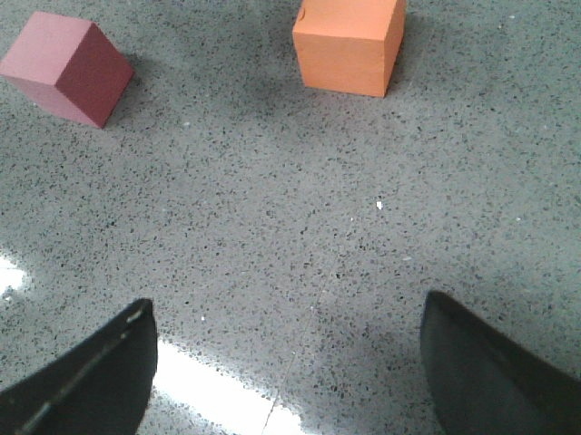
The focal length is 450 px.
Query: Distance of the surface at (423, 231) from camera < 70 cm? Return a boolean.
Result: True
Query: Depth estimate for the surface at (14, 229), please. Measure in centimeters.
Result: 35.2 cm.
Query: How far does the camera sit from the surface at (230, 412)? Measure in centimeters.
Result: 27.1 cm.
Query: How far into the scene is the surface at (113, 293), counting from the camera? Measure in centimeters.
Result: 31.5 cm.
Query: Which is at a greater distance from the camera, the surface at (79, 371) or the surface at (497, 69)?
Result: The surface at (497, 69).
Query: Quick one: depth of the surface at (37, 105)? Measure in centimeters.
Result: 39.4 cm.
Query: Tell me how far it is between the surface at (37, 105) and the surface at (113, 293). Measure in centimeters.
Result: 19.4 cm.
